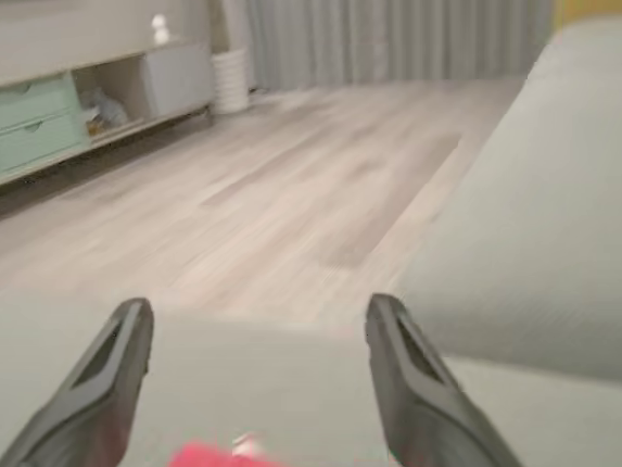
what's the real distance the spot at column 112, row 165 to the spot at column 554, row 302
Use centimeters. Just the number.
242.4

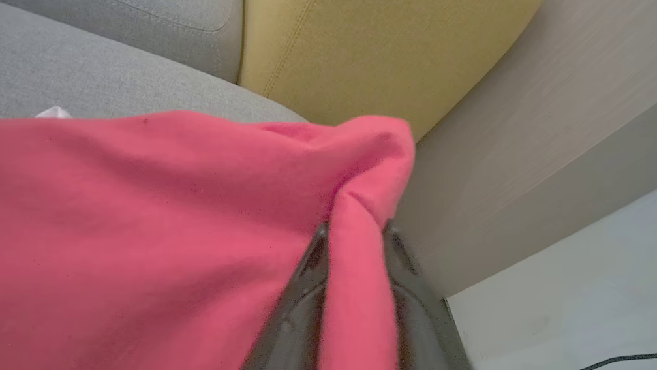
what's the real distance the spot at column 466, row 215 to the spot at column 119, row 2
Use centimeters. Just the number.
53.4

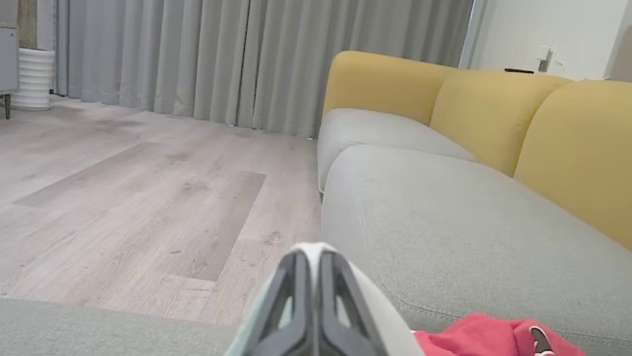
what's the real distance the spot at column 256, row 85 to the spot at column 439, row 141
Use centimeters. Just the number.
199.7

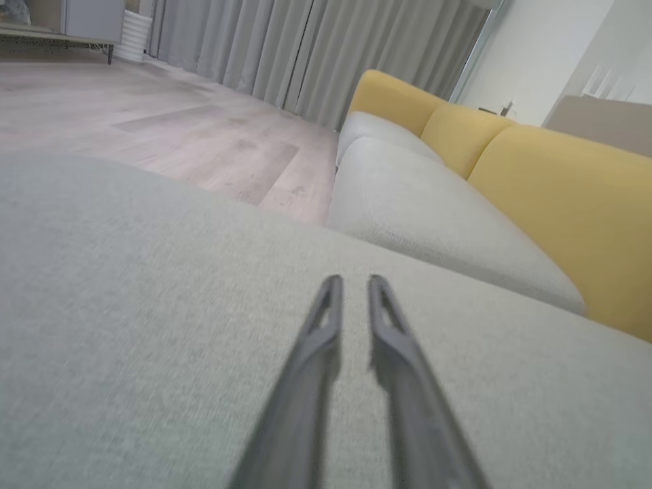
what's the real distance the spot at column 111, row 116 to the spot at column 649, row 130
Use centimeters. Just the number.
217.3

